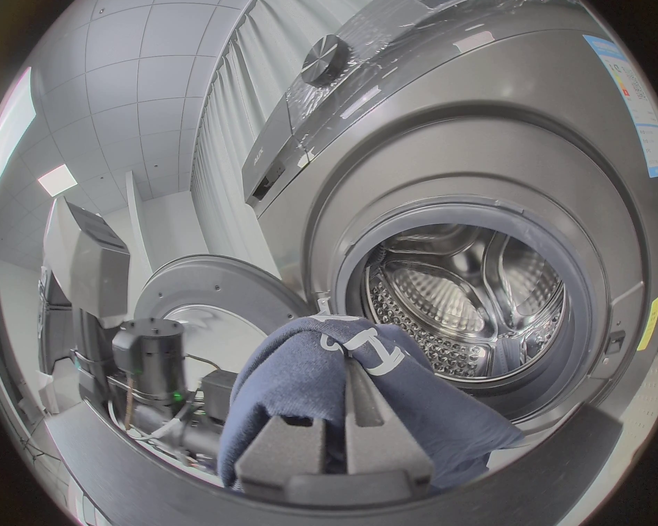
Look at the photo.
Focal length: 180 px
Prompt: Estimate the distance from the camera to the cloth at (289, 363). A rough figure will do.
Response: roughly 67 mm

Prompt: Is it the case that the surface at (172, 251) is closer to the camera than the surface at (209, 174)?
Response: no

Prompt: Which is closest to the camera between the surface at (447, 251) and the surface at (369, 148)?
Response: the surface at (369, 148)

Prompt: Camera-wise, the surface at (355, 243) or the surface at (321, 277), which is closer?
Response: the surface at (355, 243)

